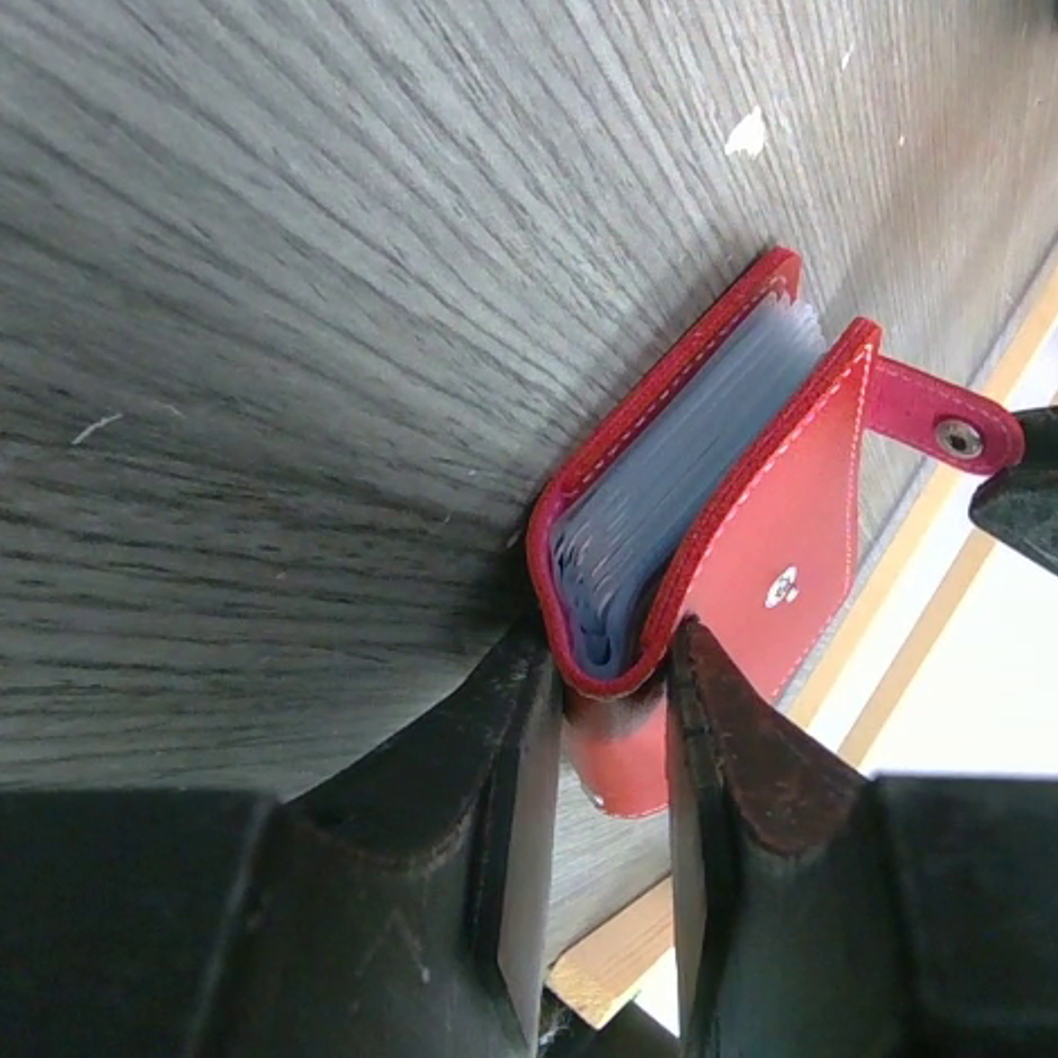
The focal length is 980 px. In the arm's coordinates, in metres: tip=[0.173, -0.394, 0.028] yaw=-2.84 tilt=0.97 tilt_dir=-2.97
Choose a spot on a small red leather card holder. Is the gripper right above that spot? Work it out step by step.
Small red leather card holder: at (757, 575)
Spot straight below the gripper: (539, 600)
Gap right in the picture ~ 0.023 m
Gap up in the picture ~ 0.001 m
Picture right, in the arm's axes = (cos(yaw), sin(yaw)) = (cos(-2.84), sin(-2.84)) = (-0.955, -0.297)
Picture up, in the arm's axes = (-sin(yaw), cos(yaw)) = (0.297, -0.955)
Move = gap right * picture right + gap up * picture up = 0.023 * (-0.955, -0.297) + 0.001 * (0.297, -0.955) = (-0.022, -0.008) m
New position = tip + move = (0.173, -0.394) + (-0.022, -0.008) = (0.151, -0.402) m
Length of the move = sqrt((-0.022)**2 + (-0.008)**2) = 0.023 m
Lined up (within 0.02 m)? 0.023 >= 0.02, so no
